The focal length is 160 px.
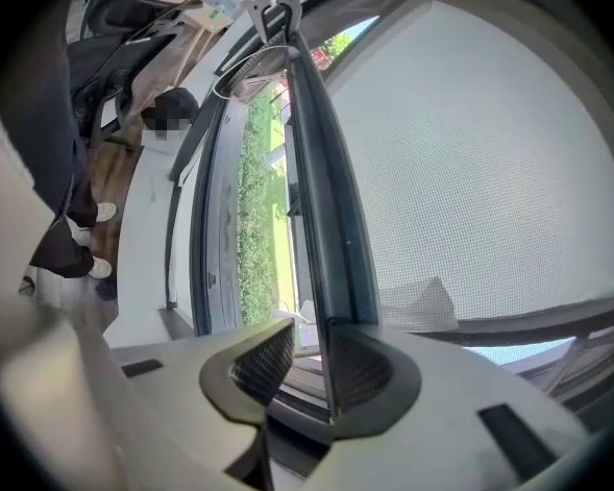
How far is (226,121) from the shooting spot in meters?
0.402

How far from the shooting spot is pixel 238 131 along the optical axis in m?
0.455

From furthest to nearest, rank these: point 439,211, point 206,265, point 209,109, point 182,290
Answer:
point 182,290
point 209,109
point 206,265
point 439,211

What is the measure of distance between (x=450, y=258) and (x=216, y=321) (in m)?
0.466

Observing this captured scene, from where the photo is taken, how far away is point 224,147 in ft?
1.296

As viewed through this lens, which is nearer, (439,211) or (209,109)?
(439,211)

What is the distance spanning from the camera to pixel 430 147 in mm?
213

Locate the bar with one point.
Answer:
[326,186]

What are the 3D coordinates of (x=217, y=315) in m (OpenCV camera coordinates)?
(-0.199, 0.156, 0.311)

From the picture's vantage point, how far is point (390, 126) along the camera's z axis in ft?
0.892

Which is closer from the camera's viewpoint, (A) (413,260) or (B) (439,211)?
(B) (439,211)

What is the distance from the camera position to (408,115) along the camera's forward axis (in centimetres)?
23.4

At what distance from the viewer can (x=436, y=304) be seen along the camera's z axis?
197 mm

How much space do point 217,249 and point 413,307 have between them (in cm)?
42.1

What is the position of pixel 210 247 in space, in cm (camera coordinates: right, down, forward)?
(-21.9, 0.6, 32.6)

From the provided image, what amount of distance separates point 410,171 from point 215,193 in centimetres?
44.3

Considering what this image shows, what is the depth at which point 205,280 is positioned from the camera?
0.299 meters

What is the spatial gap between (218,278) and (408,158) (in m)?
0.482
